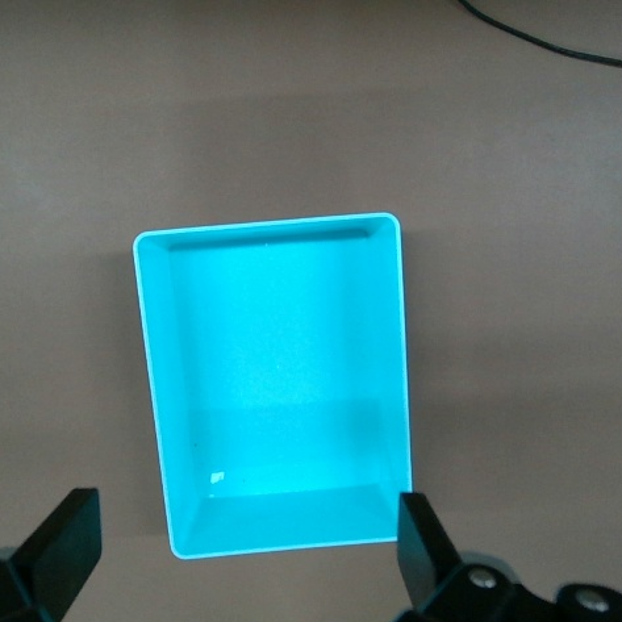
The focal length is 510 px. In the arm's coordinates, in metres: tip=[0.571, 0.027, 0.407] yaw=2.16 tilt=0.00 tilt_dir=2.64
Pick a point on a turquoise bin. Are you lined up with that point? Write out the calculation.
Turquoise bin: at (274, 318)
Spot straight below the gripper: (272, 329)
Gap right in the picture ≈ 0.003 m
Gap up in the picture ≈ 0.013 m
Picture right, in the arm's axes = (cos(yaw), sin(yaw)) = (cos(2.16), sin(2.16)) = (-0.556, 0.831)
Picture up, in the arm's axes = (-sin(yaw), cos(yaw)) = (-0.831, -0.556)
Move = gap right * picture right + gap up * picture up = 0.003 * (-0.556, 0.831) + 0.013 * (-0.831, -0.556) = (-0.012, -0.005) m
Goal = tip + move = (0.571, 0.027) + (-0.012, -0.005) = (0.559, 0.022) m
Distance to move = sqrt((-0.012)^2 + (-0.005)^2) = 0.013 m
Lined up (within 0.02 m)? 0.013 < 0.02, so yes
